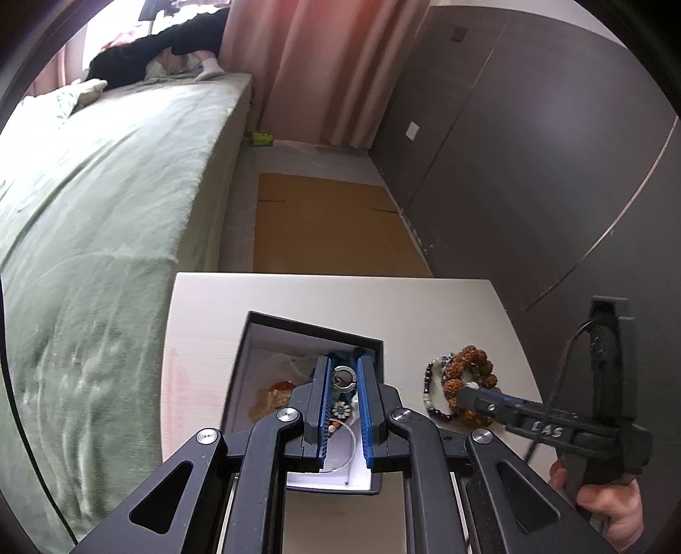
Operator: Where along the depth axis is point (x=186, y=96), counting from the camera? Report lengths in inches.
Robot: 23.0 in
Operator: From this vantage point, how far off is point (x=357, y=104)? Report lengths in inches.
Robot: 46.9 in
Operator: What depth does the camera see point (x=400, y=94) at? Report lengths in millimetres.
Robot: 1115 mm
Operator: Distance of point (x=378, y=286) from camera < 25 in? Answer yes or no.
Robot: yes
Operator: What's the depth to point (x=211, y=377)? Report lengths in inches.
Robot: 7.5 in
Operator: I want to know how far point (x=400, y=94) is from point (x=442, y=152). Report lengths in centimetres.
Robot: 57.5 cm
